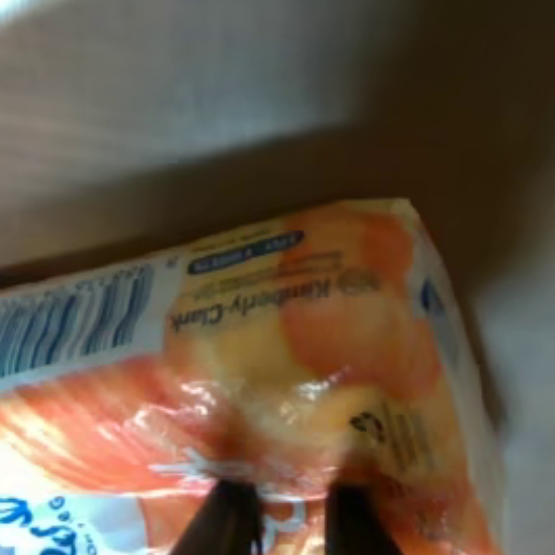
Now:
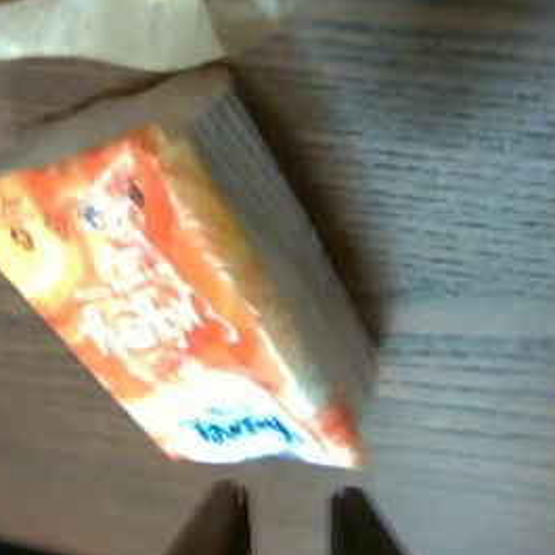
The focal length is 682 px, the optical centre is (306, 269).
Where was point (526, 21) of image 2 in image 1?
out of view
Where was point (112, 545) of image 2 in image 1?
out of view
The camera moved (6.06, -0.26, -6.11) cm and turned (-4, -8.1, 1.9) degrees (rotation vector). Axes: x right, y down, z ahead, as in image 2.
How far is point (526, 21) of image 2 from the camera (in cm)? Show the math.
Same point in image 1: out of view, so can't triangulate
Estimated depth ≈ 9.2 cm
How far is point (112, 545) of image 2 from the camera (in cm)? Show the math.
Same point in image 1: out of view, so can't triangulate
Estimated depth ≈ 27.9 cm
